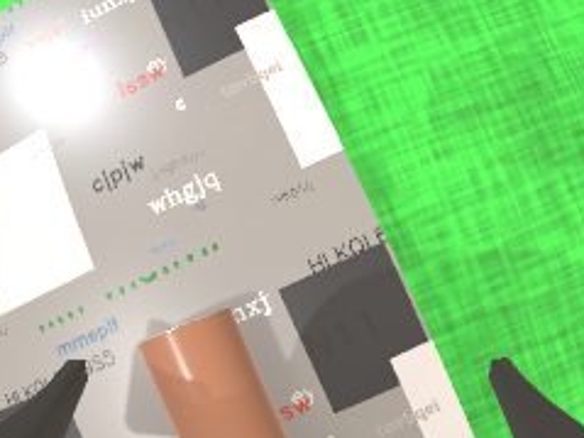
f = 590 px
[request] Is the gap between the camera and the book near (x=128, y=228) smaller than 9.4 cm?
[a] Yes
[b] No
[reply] [b] No
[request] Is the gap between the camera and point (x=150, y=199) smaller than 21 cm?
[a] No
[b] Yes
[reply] [b] Yes
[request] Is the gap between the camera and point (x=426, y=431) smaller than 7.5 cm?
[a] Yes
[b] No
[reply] [b] No
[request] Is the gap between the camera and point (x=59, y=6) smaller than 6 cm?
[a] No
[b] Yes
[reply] [a] No
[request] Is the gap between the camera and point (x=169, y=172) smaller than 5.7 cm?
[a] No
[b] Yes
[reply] [a] No
